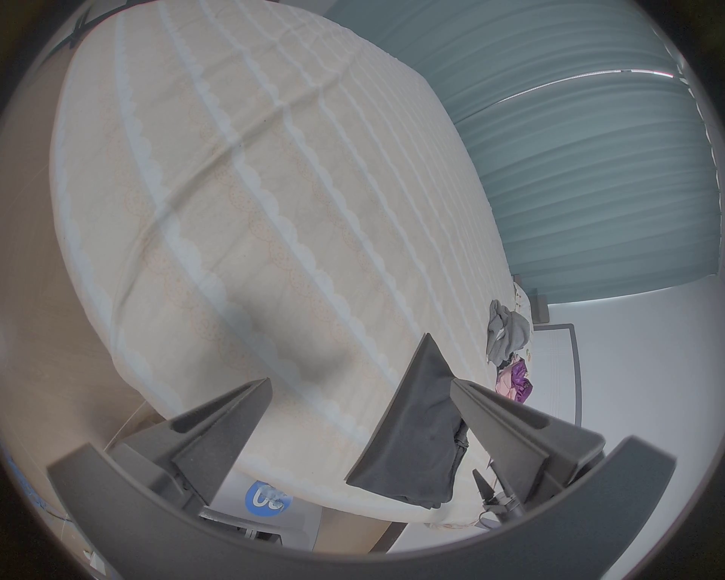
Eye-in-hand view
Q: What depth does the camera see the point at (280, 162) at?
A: 15.7 cm.
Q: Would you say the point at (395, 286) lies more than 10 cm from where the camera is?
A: Yes.
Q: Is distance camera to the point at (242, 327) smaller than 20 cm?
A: Yes.
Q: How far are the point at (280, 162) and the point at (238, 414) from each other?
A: 19.8 cm.
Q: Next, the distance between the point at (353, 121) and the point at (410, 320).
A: 30.5 cm.
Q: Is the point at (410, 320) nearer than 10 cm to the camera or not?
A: No.
